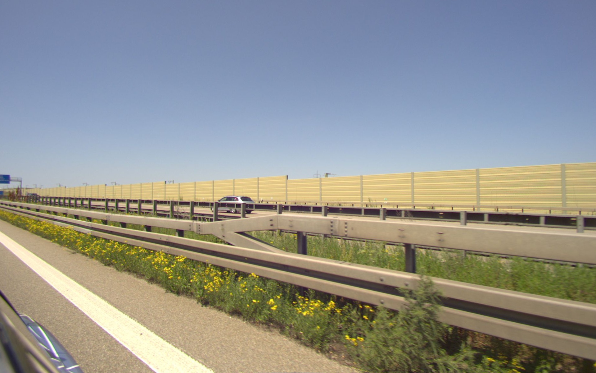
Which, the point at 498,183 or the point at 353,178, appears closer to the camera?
the point at 498,183

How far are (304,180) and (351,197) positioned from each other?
247 inches

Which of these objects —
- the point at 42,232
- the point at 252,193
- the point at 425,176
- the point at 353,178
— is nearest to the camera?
the point at 42,232

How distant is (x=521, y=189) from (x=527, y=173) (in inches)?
44.7

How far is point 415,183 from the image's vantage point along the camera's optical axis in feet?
88.1

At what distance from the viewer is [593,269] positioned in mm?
2127

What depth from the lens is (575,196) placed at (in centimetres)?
2006

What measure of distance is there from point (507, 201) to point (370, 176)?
36.5ft

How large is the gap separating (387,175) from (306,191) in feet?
31.6

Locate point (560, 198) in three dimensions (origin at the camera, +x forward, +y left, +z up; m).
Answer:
(20.53, -17.73, -0.81)

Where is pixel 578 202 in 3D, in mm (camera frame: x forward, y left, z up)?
(19948, -18373, -1057)

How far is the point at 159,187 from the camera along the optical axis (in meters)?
57.8

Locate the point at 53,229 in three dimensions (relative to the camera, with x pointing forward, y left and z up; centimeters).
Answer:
(962, 746, -132)

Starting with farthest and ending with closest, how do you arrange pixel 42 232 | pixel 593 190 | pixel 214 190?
pixel 214 190 > pixel 593 190 > pixel 42 232

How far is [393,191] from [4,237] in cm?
2589

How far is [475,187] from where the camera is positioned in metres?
23.9

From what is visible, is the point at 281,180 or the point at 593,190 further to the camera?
the point at 281,180

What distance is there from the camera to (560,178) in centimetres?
2059

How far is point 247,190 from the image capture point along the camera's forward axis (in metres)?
41.5

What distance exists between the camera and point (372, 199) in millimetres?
29509

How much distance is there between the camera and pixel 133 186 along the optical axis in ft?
214

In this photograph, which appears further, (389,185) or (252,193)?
(252,193)

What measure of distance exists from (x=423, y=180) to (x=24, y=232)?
26.0m
